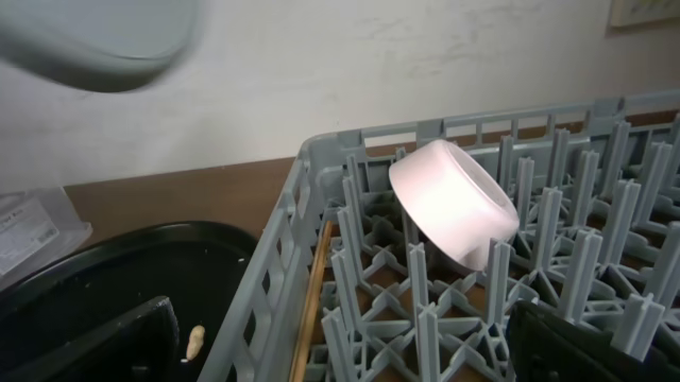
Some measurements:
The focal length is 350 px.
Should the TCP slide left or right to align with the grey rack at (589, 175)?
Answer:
right
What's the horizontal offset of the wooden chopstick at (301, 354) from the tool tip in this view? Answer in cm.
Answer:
2.6 left
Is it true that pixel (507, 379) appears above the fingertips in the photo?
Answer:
no
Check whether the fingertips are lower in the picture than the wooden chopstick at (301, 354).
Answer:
no
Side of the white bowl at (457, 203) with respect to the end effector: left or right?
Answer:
right
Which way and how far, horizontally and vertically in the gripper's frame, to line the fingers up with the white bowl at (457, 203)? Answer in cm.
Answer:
8.8 right; 4.4 down
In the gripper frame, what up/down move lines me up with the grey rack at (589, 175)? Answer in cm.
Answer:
4.6 down
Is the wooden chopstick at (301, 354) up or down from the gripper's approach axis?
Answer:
down
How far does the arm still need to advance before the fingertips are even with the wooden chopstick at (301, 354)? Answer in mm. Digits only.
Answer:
104
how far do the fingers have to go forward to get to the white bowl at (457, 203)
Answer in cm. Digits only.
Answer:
15.7
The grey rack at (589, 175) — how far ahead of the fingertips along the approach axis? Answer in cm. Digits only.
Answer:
22.0
